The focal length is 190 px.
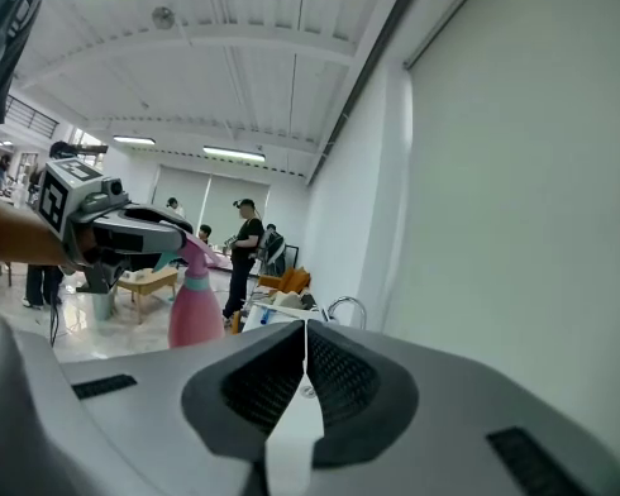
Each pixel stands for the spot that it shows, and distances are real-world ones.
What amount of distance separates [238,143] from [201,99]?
3.399 ft

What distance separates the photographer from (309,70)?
1328mm

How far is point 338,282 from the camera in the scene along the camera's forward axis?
48.39 inches

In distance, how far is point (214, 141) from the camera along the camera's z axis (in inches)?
118.77

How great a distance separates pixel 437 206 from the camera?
2.263ft

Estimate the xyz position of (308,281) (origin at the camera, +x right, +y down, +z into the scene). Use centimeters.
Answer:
(-2.3, 40.0, 227.5)

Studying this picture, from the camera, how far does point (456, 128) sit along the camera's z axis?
561 mm

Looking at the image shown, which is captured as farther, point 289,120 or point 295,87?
point 289,120

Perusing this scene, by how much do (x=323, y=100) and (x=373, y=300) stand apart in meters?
2.05

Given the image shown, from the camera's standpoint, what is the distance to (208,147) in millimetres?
2694

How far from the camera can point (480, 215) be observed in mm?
479

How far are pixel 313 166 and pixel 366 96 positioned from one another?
2.11 m

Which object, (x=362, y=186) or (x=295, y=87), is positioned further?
(x=295, y=87)

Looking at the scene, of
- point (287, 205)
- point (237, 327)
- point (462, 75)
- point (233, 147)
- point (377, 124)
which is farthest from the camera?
point (287, 205)

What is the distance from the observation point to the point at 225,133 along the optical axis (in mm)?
2581

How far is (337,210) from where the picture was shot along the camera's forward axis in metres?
1.64

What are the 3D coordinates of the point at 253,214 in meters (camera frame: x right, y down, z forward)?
(-0.707, -0.412, 2.316)

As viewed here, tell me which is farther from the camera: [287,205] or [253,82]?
[287,205]

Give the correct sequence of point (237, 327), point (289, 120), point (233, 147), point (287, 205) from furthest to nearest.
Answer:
point (287, 205), point (233, 147), point (289, 120), point (237, 327)

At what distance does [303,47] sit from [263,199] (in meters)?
3.31

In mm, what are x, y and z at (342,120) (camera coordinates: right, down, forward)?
(385, -1488, 1945)

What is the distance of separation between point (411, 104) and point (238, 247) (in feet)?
6.75

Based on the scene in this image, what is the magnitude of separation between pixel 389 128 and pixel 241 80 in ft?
5.79
